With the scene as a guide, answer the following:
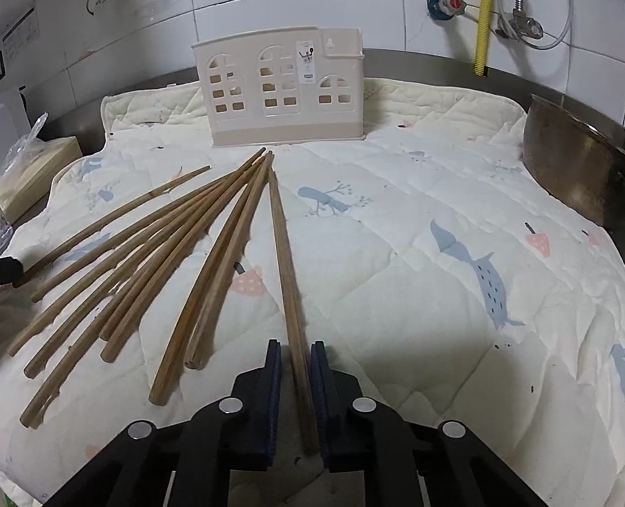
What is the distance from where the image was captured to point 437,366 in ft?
0.385

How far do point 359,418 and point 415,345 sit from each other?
67 millimetres

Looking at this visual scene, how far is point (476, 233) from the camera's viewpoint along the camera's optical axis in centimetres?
19.0

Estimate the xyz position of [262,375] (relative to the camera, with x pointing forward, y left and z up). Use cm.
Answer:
(9.3, 1.7, -4.2)

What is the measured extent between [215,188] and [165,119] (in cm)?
29.4

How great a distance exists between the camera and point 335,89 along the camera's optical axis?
29.8cm

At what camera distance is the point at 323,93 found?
0.984 feet

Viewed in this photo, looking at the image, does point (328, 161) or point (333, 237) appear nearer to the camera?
point (333, 237)

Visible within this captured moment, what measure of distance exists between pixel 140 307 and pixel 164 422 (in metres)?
0.072

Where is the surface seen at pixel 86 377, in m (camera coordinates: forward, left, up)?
(0.112, 0.119, -0.064)

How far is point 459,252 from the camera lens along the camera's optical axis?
0.572 feet

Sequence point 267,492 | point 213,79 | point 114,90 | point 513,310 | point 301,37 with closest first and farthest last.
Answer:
point 267,492 → point 513,310 → point 301,37 → point 213,79 → point 114,90

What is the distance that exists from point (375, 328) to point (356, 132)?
10.65 inches

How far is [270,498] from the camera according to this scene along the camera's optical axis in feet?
0.252

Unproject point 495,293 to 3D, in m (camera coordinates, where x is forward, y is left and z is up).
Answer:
(0.146, -0.107, -0.021)

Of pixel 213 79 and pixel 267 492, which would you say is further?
pixel 213 79

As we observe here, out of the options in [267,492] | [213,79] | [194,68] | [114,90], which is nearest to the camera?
[267,492]

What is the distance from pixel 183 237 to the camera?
0.657ft

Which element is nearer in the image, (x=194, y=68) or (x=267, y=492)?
(x=267, y=492)

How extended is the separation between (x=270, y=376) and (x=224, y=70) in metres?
0.324

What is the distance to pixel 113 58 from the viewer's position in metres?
0.377

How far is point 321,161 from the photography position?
28.7 cm

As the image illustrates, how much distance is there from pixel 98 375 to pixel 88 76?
0.625m
